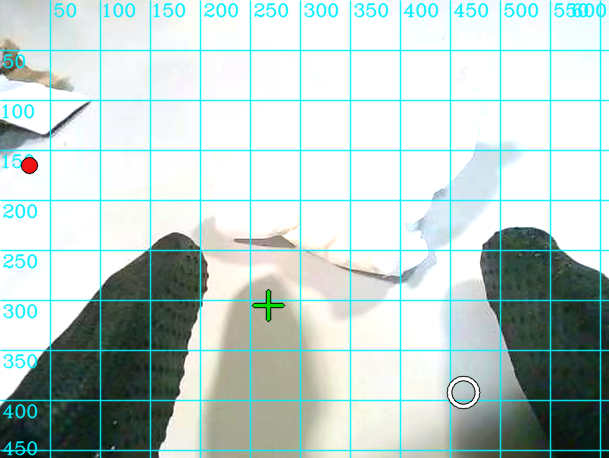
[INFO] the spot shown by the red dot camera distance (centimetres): 21
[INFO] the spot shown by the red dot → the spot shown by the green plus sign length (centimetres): 16
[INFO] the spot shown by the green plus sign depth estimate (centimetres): 12
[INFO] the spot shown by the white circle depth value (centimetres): 10
